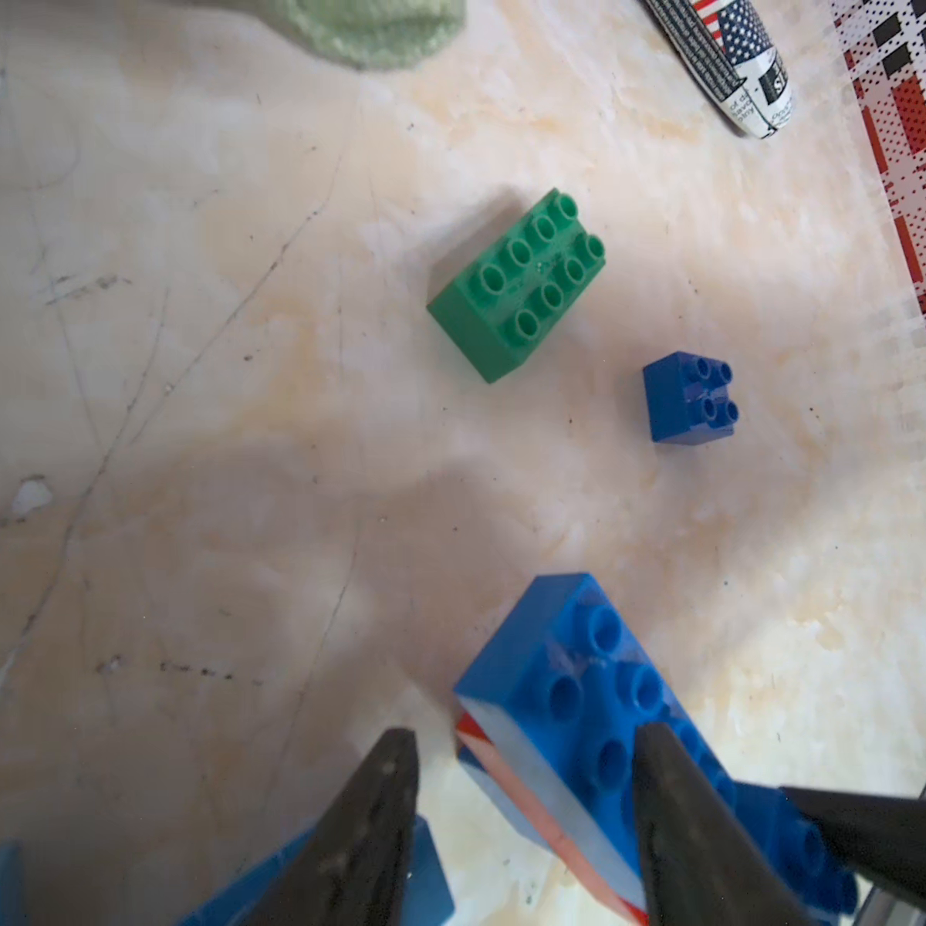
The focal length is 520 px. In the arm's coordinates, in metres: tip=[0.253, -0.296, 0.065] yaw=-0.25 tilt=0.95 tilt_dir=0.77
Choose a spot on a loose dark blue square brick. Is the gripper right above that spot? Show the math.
Loose dark blue square brick: pixel (692, 397)
Where the gripper would land: (522, 752)
Error right in the picture ~ 0.110 m
Error up in the picture ~ 0.106 m
Picture right, in the arm's axes = (cos(yaw), sin(yaw)) = (cos(-0.25), sin(-0.25)) = (0.969, -0.247)
Picture up, in the arm's axes = (-sin(yaw), cos(yaw)) = (0.247, 0.969)
Move = error right * picture right + error up * picture up = 0.110 * (0.969, -0.247) + 0.106 * (0.247, 0.969) = (0.133, 0.076) m
New position = tip + move = (0.253, -0.296) + (0.133, 0.076) = (0.386, -0.220) m
Length of the move = sqrt(0.133**2 + 0.076**2) = 0.153 m
Lined up (within 0.02 m)? 0.153 >= 0.02, so no
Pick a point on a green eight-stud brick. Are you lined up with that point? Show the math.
Green eight-stud brick: pixel (516, 285)
Where the gripper would land: (522, 752)
Error right in the picture ~ 0.021 m
Error up in the picture ~ 0.118 m
Picture right, in the arm's axes = (cos(yaw), sin(yaw)) = (cos(-0.25), sin(-0.25)) = (0.969, -0.247)
Picture up, in the arm's axes = (-sin(yaw), cos(yaw)) = (0.247, 0.969)
Move = error right * picture right + error up * picture up = 0.021 * (0.969, -0.247) + 0.118 * (0.247, 0.969) = (0.049, 0.109) m
New position = tip + move = (0.253, -0.296) + (0.049, 0.109) = (0.302, -0.187) m
Length of the move = sqrt(0.049**2 + 0.109**2) = 0.120 m
Lined up (within 0.02 m)? 0.120 >= 0.02, so no
